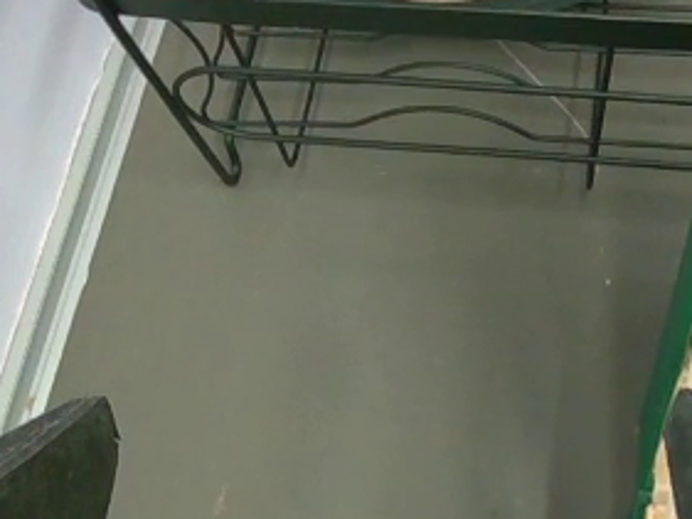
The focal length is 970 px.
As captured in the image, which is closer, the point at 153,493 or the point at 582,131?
the point at 153,493

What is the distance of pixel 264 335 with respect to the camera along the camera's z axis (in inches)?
17.10

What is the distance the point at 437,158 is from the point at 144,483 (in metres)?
0.199

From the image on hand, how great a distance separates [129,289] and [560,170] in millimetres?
209

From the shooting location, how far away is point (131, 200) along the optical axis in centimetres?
47.8

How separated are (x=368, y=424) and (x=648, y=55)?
217 mm

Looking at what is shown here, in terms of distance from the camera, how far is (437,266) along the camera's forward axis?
43.3 centimetres

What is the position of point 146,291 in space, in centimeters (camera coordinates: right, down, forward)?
(-9.3, 1.5, 45.5)

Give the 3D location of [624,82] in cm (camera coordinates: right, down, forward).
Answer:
(13.0, -8.2, 44.7)

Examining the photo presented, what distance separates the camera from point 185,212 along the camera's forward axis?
469mm

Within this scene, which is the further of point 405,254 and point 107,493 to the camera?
point 405,254

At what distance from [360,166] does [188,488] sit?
16.9 cm

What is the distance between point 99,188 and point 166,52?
0.076m

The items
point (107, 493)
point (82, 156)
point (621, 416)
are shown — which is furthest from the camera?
point (82, 156)

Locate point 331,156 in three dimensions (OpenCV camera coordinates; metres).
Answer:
(-0.007, -0.050, 0.467)

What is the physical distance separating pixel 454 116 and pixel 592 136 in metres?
0.066

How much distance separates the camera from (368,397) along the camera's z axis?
1.357ft

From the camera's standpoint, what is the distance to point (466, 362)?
1.352 feet

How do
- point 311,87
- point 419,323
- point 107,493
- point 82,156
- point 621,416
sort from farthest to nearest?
point 82,156 → point 311,87 → point 419,323 → point 621,416 → point 107,493

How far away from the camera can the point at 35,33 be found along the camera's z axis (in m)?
0.491

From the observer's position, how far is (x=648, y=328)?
1.325 feet

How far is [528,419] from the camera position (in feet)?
1.301

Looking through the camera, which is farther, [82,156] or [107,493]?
[82,156]
